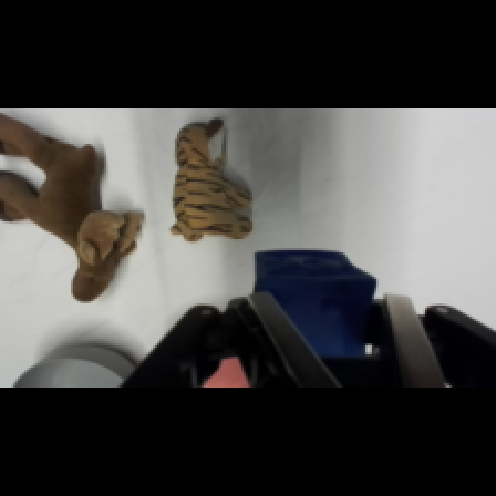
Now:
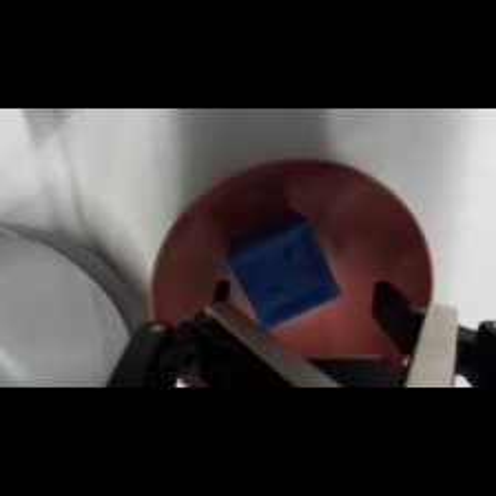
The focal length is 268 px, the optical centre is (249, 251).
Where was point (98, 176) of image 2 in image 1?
[127, 317]
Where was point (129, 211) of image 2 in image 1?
[141, 333]
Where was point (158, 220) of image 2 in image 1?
[156, 337]
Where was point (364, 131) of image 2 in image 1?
hidden
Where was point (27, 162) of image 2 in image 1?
[93, 312]
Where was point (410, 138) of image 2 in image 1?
hidden
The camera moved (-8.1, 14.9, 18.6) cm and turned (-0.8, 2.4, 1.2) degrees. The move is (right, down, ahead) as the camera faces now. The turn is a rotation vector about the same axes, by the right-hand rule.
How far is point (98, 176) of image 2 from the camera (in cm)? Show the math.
In image 1: (127, 317)
Lens distortion: small
With the camera's turn undone = (127, 317) rotated by (0.8, -2.4, -1.2) degrees = (115, 317)
Disparity in y = 317 − 176 = 141 px
Pixels from centre = 317 − 251 = 66 px
Depth = (focal length × move down − pixels from centre × move ahead) / disparity = (268 × 14.9 − 66 × 18.6) / 141 = (3993.2 − 1227.6) / 141 = 2765.6 / 141 = 19.6 cm
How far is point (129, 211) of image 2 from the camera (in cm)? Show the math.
In image 1: (141, 333)
Lens distortion: small
With the camera's turn undone = (141, 333) rotated by (0.8, -2.4, -1.2) degrees = (130, 333)
Disparity in y = 333 − 211 = 122 px
Pixels from centre = 333 − 251 = 82 px
Depth = (focal length × move down − pixels from centre × move ahead) / disparity = (268 × 14.9 − 82 × 18.6) / 122 = (3993.2 − 1525.2) / 122 = 2468 / 122 = 20.2 cm
